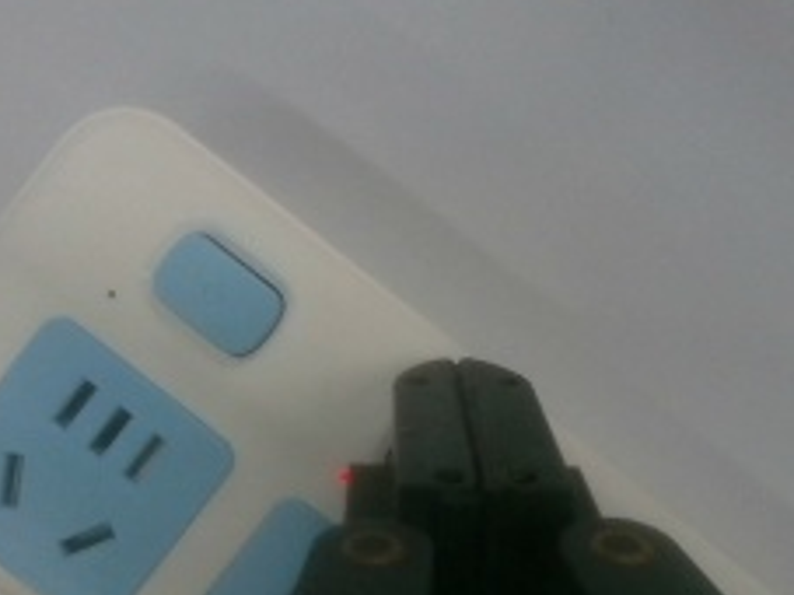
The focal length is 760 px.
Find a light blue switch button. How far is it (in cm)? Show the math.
Position in the image: (211, 288)
Endpoints: (168, 254), (269, 335)
Span in the image = √((269 − 168)² + (335 − 254)²) = 129 px
Real span ≈ 1.8 cm
Distance = focal length × real span / span in the image = 760 × 1.8 / 129 = 10.6 cm
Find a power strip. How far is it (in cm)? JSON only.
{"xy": [124, 404], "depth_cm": 10.6}
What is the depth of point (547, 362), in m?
0.14
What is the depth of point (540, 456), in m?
0.08
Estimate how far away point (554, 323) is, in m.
0.14
